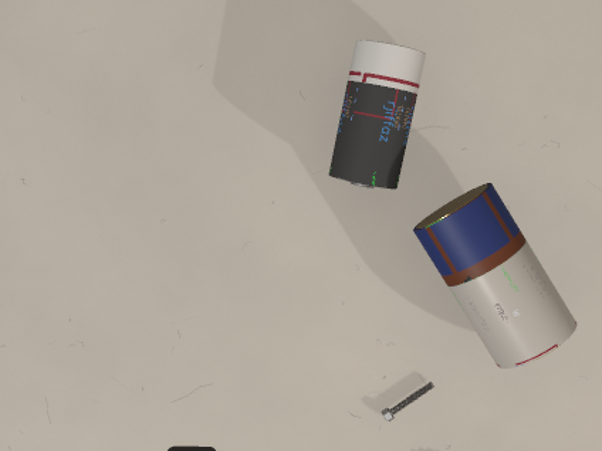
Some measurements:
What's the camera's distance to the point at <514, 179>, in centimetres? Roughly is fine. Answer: Measured from the camera, the point at <514, 179> is 32cm away.
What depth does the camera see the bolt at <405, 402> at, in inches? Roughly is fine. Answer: The range from the camera to the bolt at <405, 402> is 13in.
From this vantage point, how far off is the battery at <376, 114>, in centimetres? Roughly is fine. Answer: In this image, the depth of the battery at <376, 114> is roughly 30cm.
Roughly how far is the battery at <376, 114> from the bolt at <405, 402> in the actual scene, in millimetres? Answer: Taking depth into account, the battery at <376, 114> and the bolt at <405, 402> are 116mm apart.
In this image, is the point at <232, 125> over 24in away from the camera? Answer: No.
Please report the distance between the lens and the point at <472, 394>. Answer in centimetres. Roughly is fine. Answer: Relative to the camera, the point at <472, 394> sits at a depth of 33cm.
